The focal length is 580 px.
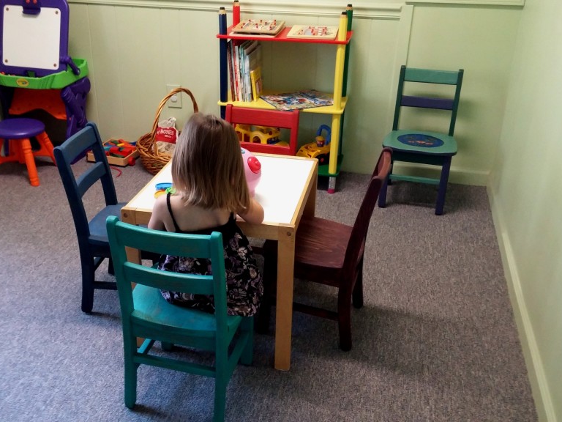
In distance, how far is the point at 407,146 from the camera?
3.03 m

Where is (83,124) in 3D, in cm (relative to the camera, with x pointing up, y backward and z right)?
(55, -360, -124)

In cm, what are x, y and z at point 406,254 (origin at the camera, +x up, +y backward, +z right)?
(-20, -271, 58)

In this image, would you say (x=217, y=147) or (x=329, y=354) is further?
(x=329, y=354)

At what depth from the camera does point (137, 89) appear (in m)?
3.67

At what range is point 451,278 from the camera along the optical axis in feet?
8.36

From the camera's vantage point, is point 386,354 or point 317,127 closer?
point 386,354

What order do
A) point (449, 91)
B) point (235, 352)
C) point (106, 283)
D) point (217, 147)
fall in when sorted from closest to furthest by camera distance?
point (217, 147)
point (235, 352)
point (106, 283)
point (449, 91)

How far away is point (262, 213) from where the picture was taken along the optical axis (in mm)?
1740

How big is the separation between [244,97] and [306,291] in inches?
52.4

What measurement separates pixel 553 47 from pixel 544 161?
50cm

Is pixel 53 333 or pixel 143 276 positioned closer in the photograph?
pixel 143 276

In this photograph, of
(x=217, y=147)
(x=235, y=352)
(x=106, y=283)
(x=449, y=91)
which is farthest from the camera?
(x=449, y=91)

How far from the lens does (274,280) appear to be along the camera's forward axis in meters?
2.06

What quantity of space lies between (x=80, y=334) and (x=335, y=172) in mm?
1672

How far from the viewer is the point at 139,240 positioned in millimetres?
1492

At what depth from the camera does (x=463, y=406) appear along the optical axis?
1869 millimetres

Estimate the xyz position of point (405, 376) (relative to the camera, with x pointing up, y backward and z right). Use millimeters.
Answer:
(-559, -1988, 422)

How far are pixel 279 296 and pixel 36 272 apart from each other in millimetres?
1215

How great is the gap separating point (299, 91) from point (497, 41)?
43.4 inches

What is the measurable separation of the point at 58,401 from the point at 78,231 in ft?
1.92

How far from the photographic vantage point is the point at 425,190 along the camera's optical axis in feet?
11.2

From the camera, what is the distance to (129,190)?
3270 mm
